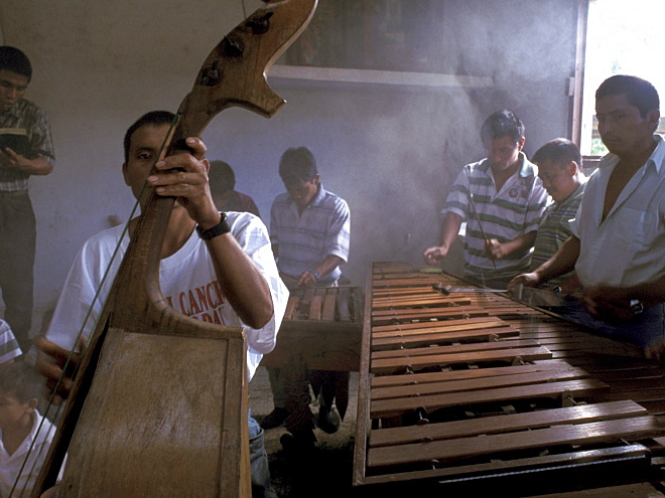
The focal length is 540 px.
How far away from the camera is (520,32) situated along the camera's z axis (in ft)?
17.2

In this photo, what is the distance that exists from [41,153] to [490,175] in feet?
11.6

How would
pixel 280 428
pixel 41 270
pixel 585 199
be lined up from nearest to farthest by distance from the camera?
pixel 585 199, pixel 280 428, pixel 41 270

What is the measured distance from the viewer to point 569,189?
3.48 m

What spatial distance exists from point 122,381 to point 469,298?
7.08 feet

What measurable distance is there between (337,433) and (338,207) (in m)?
1.72

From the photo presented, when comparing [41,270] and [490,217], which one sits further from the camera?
[41,270]

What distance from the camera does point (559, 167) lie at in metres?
3.45

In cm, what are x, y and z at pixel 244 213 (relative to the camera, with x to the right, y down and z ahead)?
(-29, -12, 178)

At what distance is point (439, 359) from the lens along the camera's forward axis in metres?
1.89

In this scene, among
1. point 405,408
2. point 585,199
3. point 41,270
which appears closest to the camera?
point 405,408

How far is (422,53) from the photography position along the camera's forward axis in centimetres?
566

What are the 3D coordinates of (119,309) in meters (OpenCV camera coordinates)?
(-0.44, 0.13, 1.15)

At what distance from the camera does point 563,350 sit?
1.97 m

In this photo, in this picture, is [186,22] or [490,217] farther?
[186,22]

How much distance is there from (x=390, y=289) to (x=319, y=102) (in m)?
3.25

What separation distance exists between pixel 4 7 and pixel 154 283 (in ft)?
16.5

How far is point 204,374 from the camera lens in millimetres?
1040

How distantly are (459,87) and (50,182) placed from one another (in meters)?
4.19

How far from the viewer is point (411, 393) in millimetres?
1638

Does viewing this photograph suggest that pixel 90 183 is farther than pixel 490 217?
Yes

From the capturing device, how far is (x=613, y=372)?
1796mm

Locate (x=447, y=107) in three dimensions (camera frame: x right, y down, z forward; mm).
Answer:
(1270, -1558, 5831)
